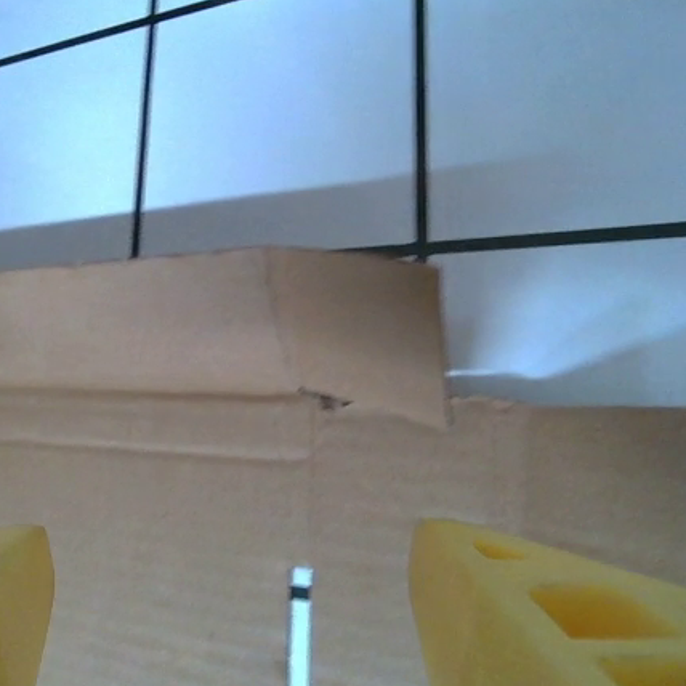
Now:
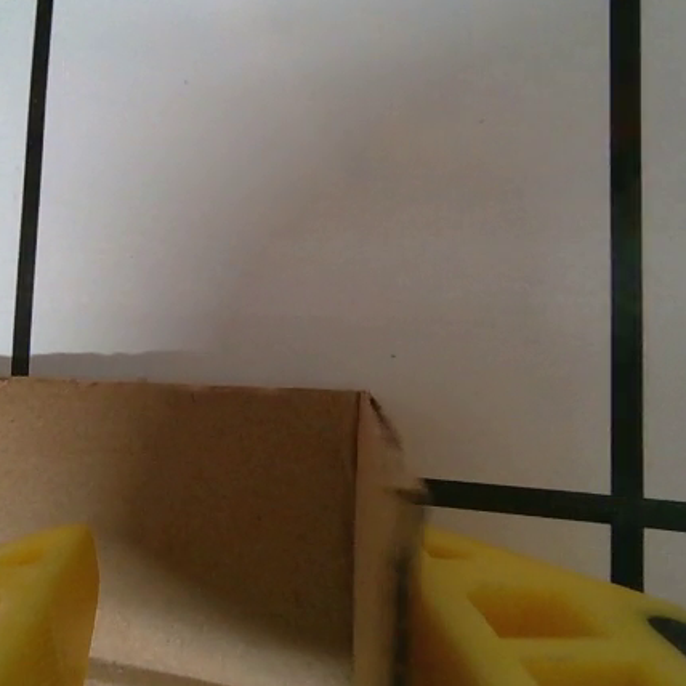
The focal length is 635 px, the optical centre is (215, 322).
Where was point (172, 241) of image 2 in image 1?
[213, 156]
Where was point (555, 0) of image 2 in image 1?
[389, 24]
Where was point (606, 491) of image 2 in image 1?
[413, 240]
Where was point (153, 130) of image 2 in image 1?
[204, 104]
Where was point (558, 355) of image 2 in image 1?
[391, 182]
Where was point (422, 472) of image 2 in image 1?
[331, 246]
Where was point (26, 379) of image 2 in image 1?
[140, 232]
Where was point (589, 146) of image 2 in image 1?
[404, 87]
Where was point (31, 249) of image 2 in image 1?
[142, 170]
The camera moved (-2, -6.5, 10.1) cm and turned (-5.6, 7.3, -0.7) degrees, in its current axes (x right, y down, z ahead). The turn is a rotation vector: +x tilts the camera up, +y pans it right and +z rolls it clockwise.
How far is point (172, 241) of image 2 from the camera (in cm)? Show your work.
In image 1: (213, 156)
Lens distortion: small
Without the rotation = (213, 156) rotated by (5.6, -7.3, 0.7) degrees = (133, 85)
Shift in y = 85 − 241 = -156 px
Pixels from centre = 85 − 322 = -237 px
Depth = (focal length × move down − pixels from centre × move ahead) ÷ shift = (635 × (-6.5) − (-237) × 10.1) ÷ (-156) = (-4127.5 − (-2393.7)) ÷ (-156) = -1733.8 ÷ (-156) = 11.1 cm
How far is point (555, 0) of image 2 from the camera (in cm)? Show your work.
In image 1: (389, 24)
Lens distortion: small
Without the rotation = (389, 24) rotated by (5.6, -7.3, 0.7) degrees = (315, -44)
Shift in x = 315 − 555 = -240 px
Pixels from centre = 315 − 215 = 100 px
Depth = (focal length × move right − pixels from centre × move ahead) ÷ shift = (635 × (-2) − 100 × 10.1) ÷ (-240) = (-1270 − 1010) ÷ (-240) = -2280 ÷ (-240) = 9.5 cm
